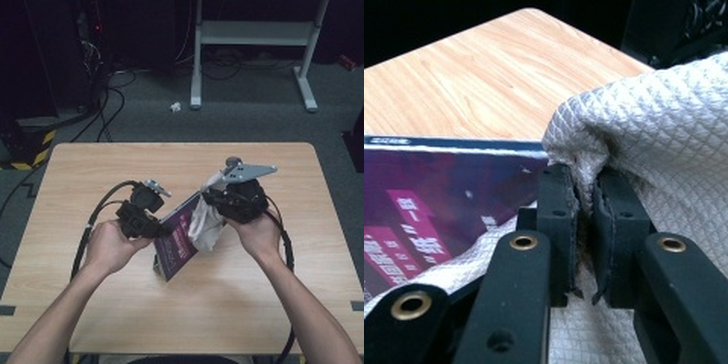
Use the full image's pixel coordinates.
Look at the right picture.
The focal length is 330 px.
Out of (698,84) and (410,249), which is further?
(410,249)

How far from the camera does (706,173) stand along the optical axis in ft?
0.270

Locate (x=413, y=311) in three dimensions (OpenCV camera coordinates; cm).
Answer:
(-2.2, 2.1, 5.5)

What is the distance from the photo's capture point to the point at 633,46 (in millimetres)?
1628

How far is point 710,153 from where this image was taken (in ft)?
0.250

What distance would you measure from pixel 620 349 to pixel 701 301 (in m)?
0.041

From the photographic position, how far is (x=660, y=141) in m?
0.078

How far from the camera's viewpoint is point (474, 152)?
4.58 inches

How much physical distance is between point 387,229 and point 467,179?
0.154 ft

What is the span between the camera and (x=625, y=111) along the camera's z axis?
0.076 metres

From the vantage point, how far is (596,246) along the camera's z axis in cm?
8.6

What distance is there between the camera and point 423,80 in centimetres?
45.8

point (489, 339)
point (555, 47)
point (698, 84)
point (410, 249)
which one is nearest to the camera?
point (489, 339)

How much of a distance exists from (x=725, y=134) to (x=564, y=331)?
0.209 feet

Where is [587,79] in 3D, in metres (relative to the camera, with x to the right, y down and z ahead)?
(0.058, -0.141, 0.453)

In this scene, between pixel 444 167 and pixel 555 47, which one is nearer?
pixel 444 167

